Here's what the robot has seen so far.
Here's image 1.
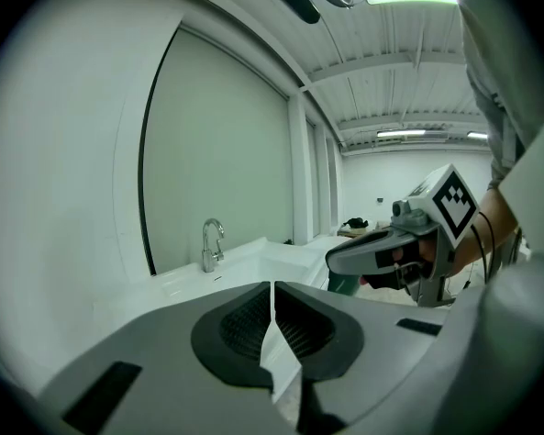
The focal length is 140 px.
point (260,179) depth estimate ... 1.20 m
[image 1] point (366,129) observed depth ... 2.60 m
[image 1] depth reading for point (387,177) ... 3.31 m
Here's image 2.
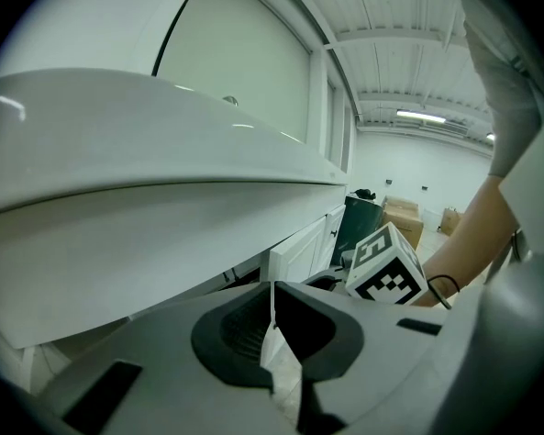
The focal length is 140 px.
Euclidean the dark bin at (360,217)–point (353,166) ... 3.76 m
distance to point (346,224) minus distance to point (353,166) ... -2.83 m
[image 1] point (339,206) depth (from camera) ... 3.25 m
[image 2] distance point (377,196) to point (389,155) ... 1.27 m
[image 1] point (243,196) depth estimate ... 1.05 m
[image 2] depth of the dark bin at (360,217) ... 0.81 m
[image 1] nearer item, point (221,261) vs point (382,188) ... point (221,261)
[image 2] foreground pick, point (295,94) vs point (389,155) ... point (295,94)
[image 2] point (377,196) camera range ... 3.55 m
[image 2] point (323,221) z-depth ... 0.39 m
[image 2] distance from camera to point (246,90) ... 0.71 m
